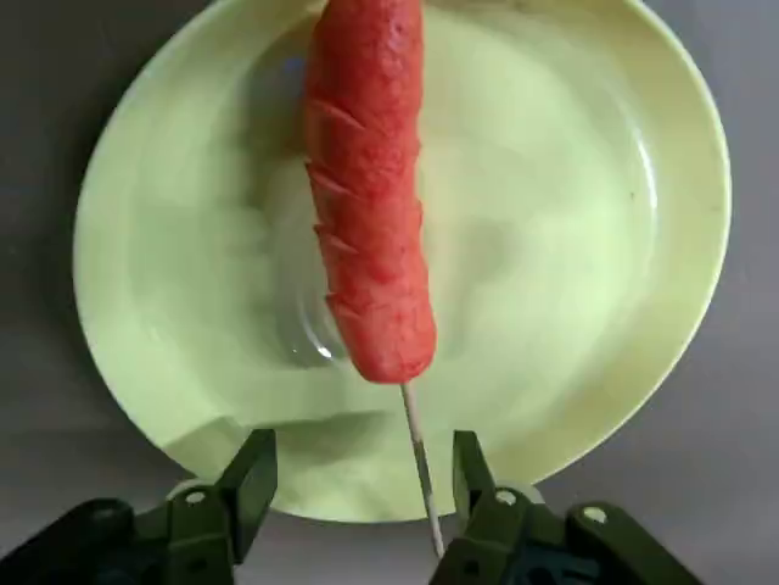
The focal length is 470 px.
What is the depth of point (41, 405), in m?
0.16
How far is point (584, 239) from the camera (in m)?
0.15
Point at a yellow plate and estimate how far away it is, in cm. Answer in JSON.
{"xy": [584, 243], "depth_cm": 15.3}
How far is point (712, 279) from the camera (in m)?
0.15
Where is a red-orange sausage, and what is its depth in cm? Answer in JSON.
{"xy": [364, 182], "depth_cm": 10.5}
